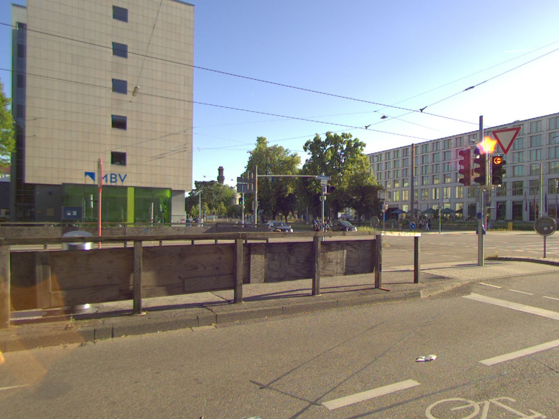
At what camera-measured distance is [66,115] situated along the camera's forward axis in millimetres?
35320

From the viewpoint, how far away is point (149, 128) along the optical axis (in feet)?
126

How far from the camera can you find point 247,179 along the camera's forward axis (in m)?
35.6

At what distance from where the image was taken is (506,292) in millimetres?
7132

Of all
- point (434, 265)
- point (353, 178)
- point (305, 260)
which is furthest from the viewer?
point (353, 178)

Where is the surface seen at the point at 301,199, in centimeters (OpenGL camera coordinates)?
(457, 197, -7724)

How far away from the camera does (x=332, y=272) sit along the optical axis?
6779mm

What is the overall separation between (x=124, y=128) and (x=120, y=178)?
6.49 metres

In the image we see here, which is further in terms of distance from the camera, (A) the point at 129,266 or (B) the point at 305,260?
(B) the point at 305,260

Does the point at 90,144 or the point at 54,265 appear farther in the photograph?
the point at 90,144

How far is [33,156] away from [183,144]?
1272 centimetres

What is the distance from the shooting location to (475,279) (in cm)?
841

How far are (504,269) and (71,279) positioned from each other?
9.98m

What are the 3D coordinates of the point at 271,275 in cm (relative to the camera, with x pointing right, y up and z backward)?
(-12, -104, -619)

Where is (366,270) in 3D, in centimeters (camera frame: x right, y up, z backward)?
(169, -113, -718)

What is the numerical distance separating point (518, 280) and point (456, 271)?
1405mm

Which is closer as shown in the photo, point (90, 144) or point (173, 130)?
point (90, 144)

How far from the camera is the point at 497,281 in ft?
27.4

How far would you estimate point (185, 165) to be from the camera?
39.9 metres

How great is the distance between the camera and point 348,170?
6306cm

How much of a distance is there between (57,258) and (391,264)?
872 cm

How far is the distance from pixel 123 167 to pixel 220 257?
34.7m

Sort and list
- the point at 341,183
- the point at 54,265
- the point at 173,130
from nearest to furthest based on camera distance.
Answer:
the point at 54,265
the point at 173,130
the point at 341,183
